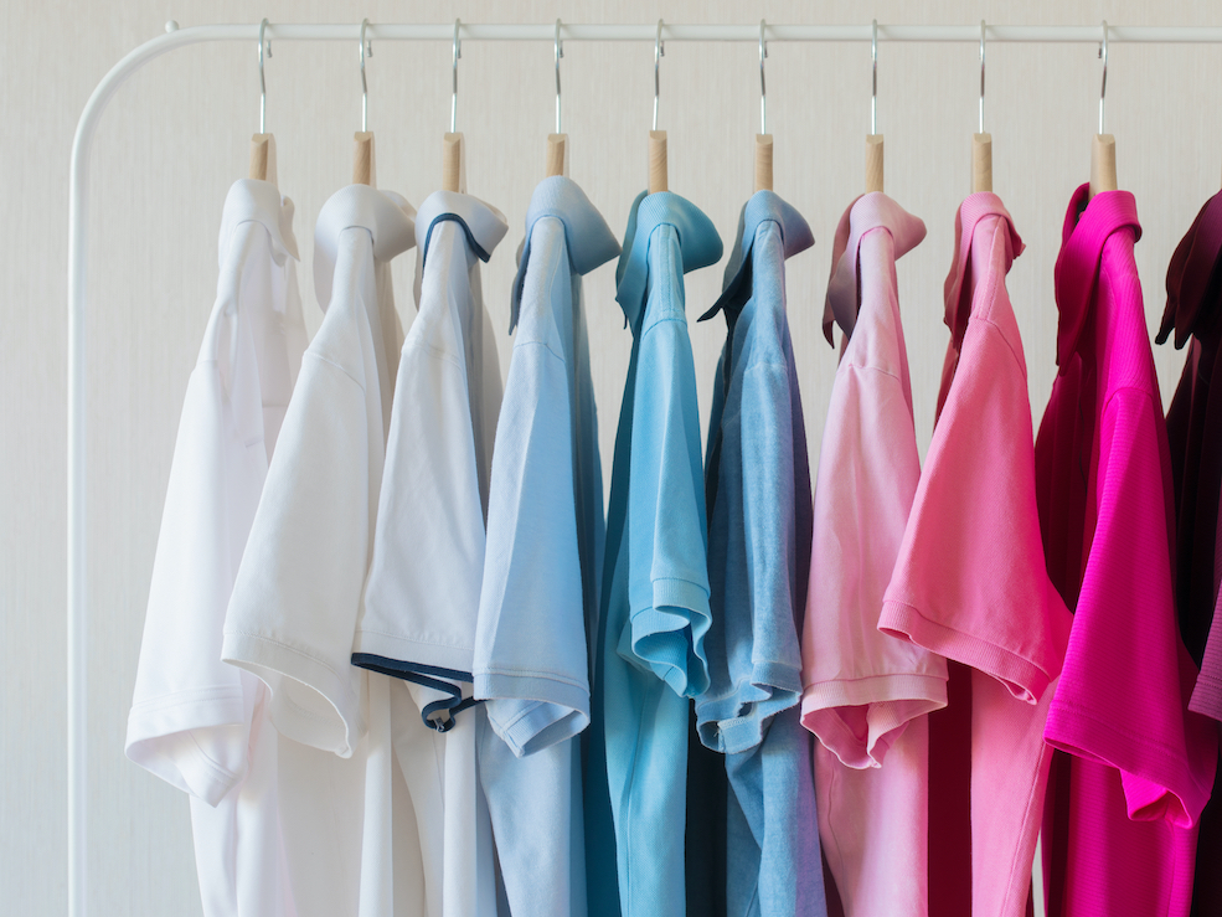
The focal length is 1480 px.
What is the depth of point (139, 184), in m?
1.20
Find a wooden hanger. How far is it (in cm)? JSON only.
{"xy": [655, 134], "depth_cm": 84.7}
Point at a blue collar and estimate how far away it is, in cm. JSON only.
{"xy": [575, 230], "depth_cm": 82.5}
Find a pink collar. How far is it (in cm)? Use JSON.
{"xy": [1086, 257], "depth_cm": 80.1}
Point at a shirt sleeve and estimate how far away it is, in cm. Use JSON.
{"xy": [534, 551], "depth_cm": 74.9}
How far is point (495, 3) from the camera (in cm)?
119.7
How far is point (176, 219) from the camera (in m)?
1.20
